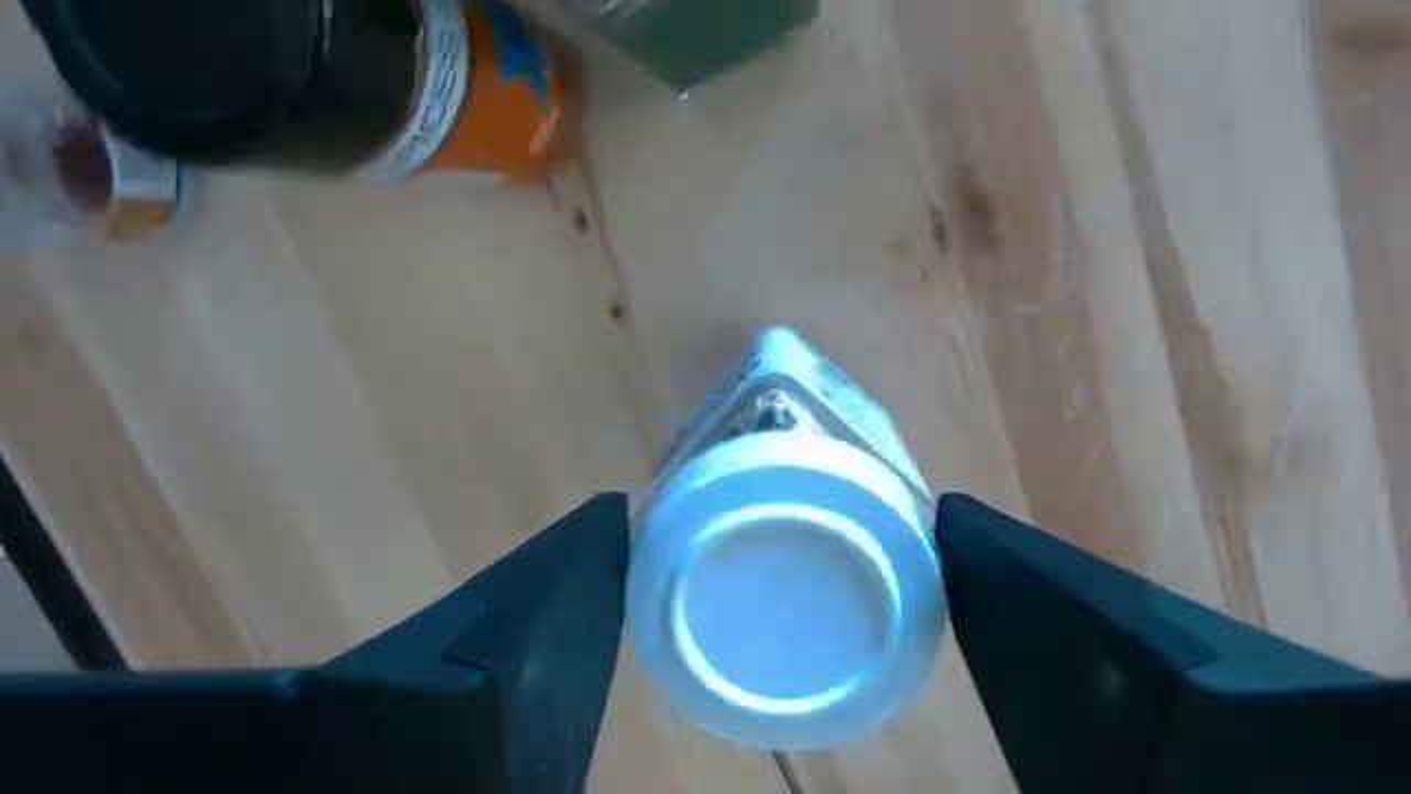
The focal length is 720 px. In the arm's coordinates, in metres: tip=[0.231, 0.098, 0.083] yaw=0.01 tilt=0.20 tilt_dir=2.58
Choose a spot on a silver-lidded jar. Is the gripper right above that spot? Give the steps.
Silver-lidded jar: at (785, 585)
Where the gripper would land: (782, 522)
Offset right in the picture ~ 0.002 m
Offset up in the picture ~ 0.000 m
Picture right, in the arm's axes = (cos(yaw), sin(yaw)) = (cos(0.01), sin(0.01)) = (1.000, 0.010)
Picture up, in the arm's axes = (-sin(yaw), cos(yaw)) = (-0.010, 1.000)
Move = offset right * picture right + offset up * picture up = 0.002 * (1.000, 0.010) + 0.000 * (-0.010, 1.000) = (0.002, 0.000) m
New position = tip + move = (0.231, 0.098) + (0.002, 0.000) = (0.233, 0.098) m
Length of the move = sqrt(0.002**2 + 0.000**2) = 0.002 m
Lined up (within 0.02 m)? 0.002 < 0.02, so yes
